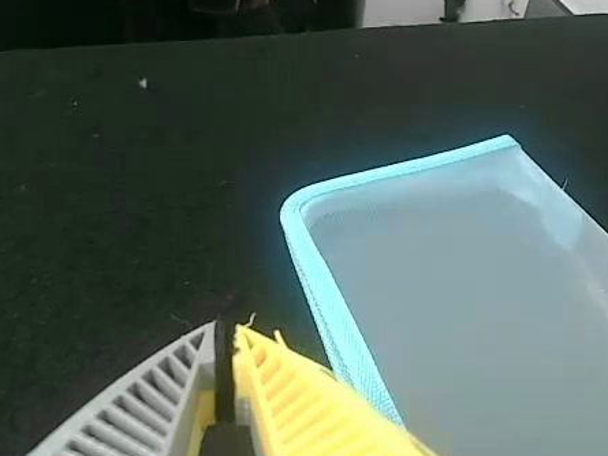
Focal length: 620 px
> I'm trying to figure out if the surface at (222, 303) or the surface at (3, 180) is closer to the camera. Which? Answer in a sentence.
The surface at (222, 303) and the surface at (3, 180) differ in depth, and the closer of them is the surface at (222, 303).
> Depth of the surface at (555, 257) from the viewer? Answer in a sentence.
In this image, the depth of the surface at (555, 257) is roughly 279mm.
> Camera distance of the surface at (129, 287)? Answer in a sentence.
The z-distance from the camera to the surface at (129, 287) is 266mm.
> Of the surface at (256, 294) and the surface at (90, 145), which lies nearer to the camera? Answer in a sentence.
Between the surface at (256, 294) and the surface at (90, 145), the one closer to the camera is the surface at (256, 294).
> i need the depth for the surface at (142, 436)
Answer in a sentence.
In camera coordinates, the surface at (142, 436) has a depth of 97mm.
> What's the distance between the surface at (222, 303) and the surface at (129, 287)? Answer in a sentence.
The distance of the surface at (222, 303) from the surface at (129, 287) is about 42mm.
